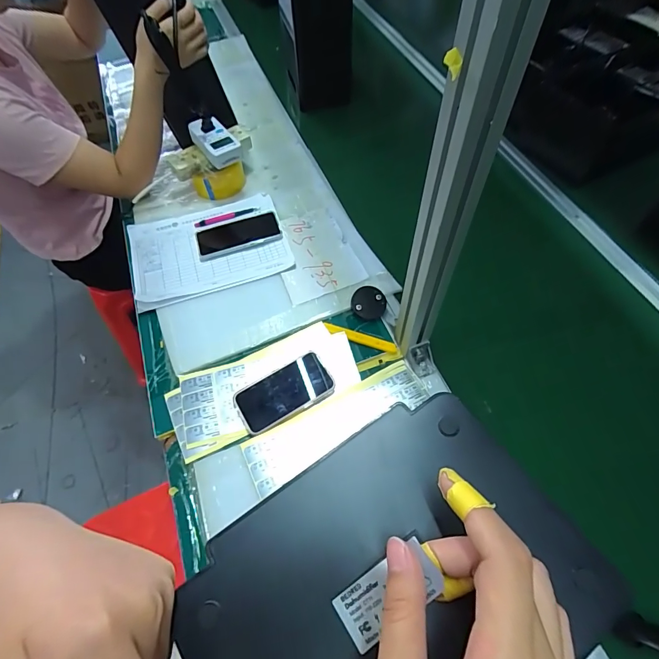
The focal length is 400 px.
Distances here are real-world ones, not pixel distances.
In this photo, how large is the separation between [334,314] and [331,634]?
1.760ft

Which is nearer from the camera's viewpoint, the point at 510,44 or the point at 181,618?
the point at 181,618

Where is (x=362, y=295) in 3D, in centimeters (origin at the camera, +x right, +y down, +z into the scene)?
(5.8, -5.9, 69.9)

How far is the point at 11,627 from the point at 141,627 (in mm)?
47

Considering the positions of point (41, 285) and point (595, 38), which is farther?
point (41, 285)

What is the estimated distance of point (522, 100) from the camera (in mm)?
842

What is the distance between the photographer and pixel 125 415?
1.393 metres

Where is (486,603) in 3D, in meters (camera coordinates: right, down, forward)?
(0.056, 0.098, 0.145)

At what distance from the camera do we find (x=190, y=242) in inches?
31.56

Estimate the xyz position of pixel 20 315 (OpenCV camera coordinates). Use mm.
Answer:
(-1298, -61, 1697)

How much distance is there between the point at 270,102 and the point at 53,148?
54.8 cm

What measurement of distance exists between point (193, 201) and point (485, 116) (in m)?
0.701

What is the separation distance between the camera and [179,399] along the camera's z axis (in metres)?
0.633

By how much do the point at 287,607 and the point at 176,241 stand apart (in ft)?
2.438

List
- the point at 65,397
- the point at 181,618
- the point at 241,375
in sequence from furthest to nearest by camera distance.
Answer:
the point at 65,397 → the point at 241,375 → the point at 181,618

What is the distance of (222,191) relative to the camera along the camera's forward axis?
0.893 metres

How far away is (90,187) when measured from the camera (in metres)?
0.818

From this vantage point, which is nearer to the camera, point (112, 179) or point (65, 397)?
point (112, 179)

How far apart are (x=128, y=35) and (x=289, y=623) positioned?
884 millimetres

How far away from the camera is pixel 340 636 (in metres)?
0.191

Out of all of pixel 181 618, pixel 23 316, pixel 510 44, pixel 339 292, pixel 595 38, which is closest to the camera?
pixel 181 618

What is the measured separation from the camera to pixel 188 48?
29.39 inches

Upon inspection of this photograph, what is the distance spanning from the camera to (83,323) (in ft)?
5.282
